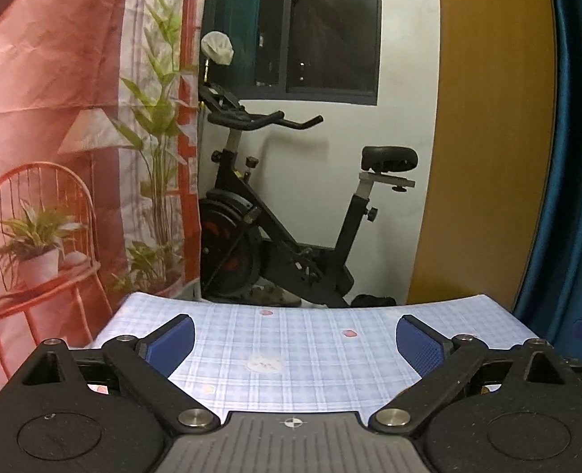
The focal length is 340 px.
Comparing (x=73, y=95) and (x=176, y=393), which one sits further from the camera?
(x=73, y=95)

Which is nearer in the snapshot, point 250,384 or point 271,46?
point 250,384

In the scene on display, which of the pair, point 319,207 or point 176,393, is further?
point 319,207

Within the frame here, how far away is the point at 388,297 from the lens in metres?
1.459

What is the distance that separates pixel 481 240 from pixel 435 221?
0.130 m

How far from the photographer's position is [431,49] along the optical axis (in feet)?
3.626

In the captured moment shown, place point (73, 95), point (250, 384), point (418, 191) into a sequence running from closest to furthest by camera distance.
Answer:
point (250, 384), point (73, 95), point (418, 191)

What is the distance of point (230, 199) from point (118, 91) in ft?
2.054

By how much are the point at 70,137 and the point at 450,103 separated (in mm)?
936

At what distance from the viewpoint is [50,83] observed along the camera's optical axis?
0.588 meters

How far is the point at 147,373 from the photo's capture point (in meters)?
0.075

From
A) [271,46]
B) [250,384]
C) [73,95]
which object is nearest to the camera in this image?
[250,384]

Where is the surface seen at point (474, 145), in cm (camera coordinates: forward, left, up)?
(66.8, -42.4, 21.0)

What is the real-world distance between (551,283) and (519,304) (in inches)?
4.44

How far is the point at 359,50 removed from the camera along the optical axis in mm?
1292

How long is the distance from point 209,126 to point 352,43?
804mm

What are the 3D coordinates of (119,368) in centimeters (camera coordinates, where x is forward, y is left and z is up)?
(7.4, 4.5, -3.5)

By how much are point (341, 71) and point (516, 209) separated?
1016 mm

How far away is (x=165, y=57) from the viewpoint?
3.040ft

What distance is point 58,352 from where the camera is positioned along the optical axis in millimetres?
75

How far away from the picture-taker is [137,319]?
1.894 feet

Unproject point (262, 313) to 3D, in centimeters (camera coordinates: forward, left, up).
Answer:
(64.0, 5.6, -15.0)

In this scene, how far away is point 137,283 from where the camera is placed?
1027 mm
